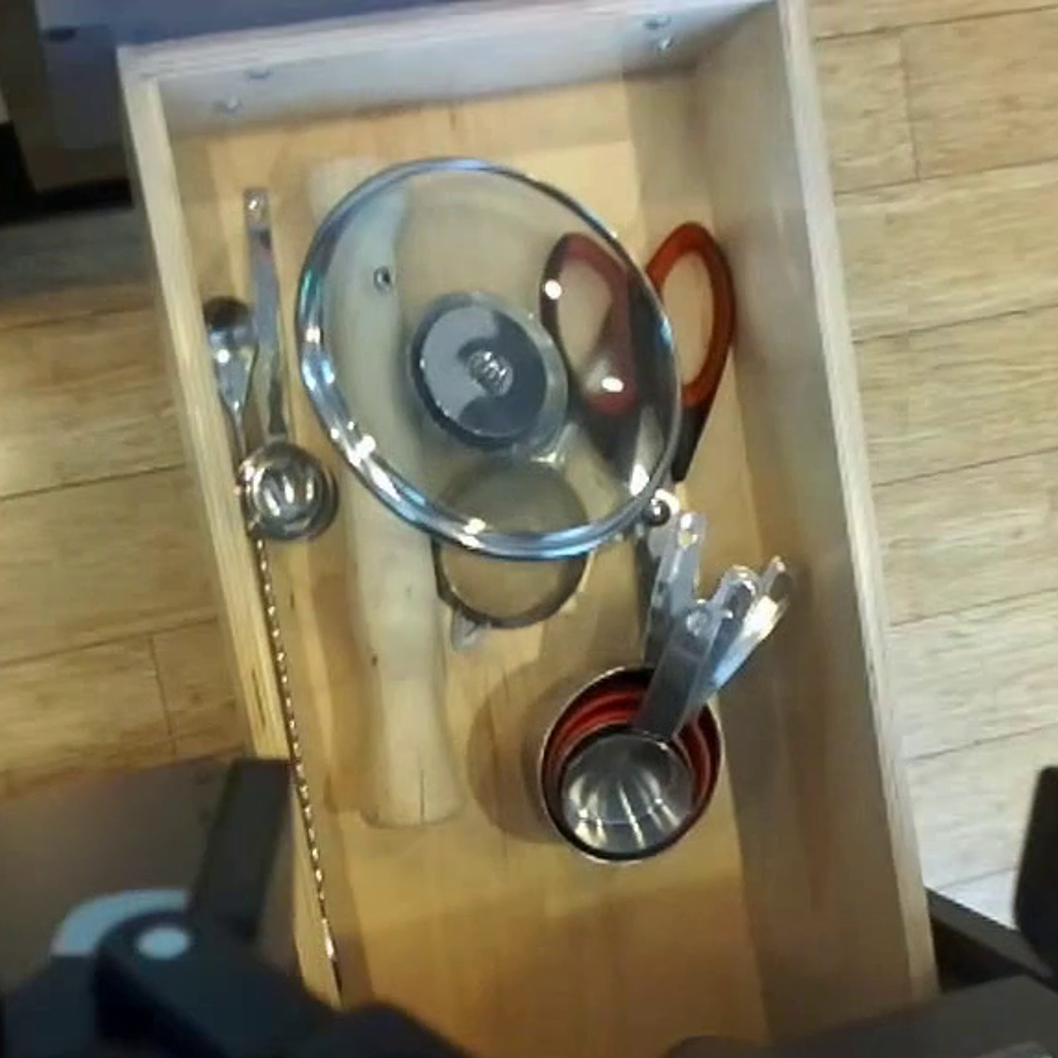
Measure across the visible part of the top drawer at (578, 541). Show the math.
True span: about 26.6 cm
Edge pixels: (220, 589), (867, 503)
Span in the image = sqrt((867 - 220)^2 + (589 - 503)^2) = 653 px
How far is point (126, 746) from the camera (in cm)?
117.8
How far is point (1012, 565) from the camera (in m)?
1.221
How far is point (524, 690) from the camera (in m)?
0.624
